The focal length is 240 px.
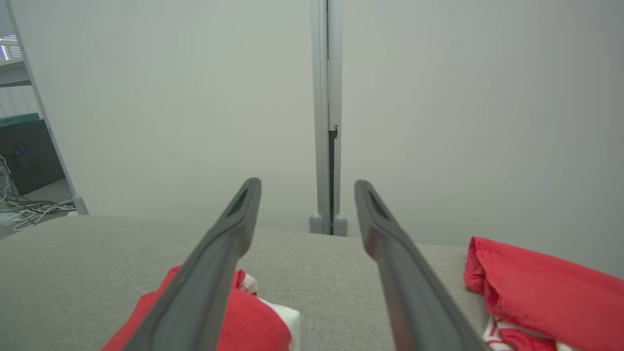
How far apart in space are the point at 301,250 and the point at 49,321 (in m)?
0.309

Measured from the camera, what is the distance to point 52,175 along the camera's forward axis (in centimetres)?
174.3

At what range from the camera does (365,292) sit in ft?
0.927

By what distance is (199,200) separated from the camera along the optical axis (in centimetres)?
78.5

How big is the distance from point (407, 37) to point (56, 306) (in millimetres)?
720

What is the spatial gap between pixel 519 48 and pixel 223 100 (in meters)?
0.681

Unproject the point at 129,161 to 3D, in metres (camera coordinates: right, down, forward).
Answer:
(-0.611, -0.038, 0.793)

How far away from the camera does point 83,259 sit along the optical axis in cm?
35.7

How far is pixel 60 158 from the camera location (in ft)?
2.857

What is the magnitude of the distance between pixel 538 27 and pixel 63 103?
1.325m

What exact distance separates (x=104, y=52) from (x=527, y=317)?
1039 millimetres

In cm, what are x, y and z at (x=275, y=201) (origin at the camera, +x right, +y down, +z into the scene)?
(-10.3, 8.5, 71.6)

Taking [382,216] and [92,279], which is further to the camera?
[92,279]

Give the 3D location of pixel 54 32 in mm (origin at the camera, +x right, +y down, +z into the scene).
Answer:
(-784, -429, 681)

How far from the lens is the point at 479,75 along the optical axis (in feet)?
1.601

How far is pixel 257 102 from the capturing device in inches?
24.46

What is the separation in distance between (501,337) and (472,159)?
432mm

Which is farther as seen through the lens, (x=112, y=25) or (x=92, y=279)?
(x=112, y=25)

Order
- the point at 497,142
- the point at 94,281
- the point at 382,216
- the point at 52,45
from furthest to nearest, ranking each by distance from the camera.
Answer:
the point at 52,45 → the point at 497,142 → the point at 94,281 → the point at 382,216

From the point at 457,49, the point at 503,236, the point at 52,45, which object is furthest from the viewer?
the point at 52,45

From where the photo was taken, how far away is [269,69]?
0.584 meters

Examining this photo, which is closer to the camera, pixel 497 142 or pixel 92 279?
pixel 92 279

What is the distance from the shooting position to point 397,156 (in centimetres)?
58.9
